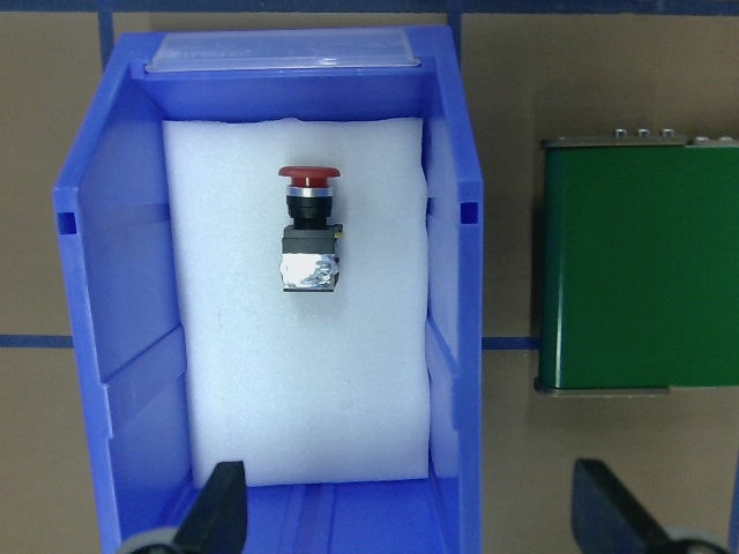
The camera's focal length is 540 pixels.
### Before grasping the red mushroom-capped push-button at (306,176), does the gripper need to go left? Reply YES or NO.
YES.

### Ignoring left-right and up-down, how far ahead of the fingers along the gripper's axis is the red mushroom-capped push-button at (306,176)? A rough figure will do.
0.18 meters.

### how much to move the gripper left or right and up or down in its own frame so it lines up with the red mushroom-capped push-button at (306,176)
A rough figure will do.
0.05 meters left, 0.10 meters up.

